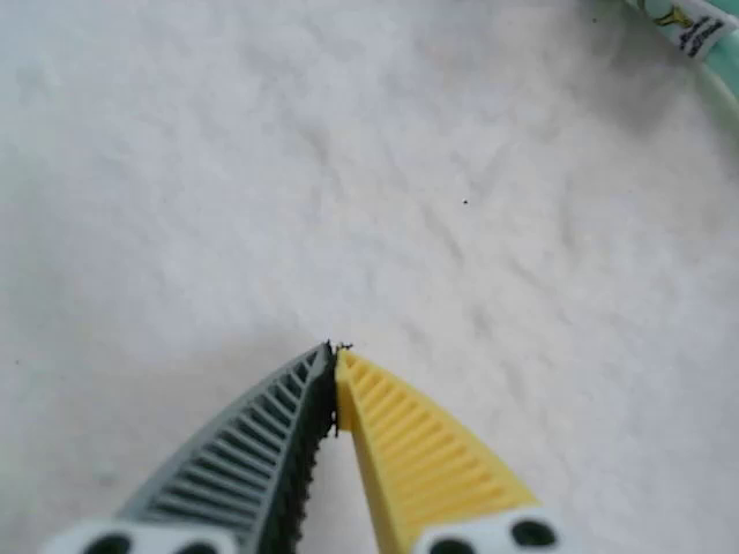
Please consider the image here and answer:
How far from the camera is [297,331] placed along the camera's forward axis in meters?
0.154

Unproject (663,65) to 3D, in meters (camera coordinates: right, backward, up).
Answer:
(0.086, -0.152, 0.062)

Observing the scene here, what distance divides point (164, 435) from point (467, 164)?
0.393ft

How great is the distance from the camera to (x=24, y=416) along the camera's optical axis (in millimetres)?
161

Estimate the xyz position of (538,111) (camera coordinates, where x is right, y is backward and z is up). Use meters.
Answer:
(0.050, -0.155, 0.049)

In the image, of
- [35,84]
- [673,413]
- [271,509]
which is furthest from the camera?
[35,84]

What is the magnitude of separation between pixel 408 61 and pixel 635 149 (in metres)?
0.072

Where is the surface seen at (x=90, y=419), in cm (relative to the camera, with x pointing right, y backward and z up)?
(-8.4, -15.8, -4.3)

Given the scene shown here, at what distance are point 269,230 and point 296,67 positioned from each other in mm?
54

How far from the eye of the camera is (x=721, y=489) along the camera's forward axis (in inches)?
5.24

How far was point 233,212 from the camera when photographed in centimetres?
16.2

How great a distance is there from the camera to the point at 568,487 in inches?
5.43

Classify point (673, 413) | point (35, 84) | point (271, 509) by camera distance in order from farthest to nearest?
point (35, 84), point (673, 413), point (271, 509)

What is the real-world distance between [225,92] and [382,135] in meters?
0.054

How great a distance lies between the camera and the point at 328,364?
4.85 inches

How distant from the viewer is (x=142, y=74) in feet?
0.574

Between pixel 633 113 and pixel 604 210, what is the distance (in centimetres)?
3.0

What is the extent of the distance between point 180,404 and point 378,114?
0.106m

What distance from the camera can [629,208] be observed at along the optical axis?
14.7cm

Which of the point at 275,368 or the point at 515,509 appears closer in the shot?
the point at 515,509

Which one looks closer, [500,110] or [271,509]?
[271,509]

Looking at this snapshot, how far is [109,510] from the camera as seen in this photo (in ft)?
0.497

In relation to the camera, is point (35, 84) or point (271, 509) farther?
point (35, 84)
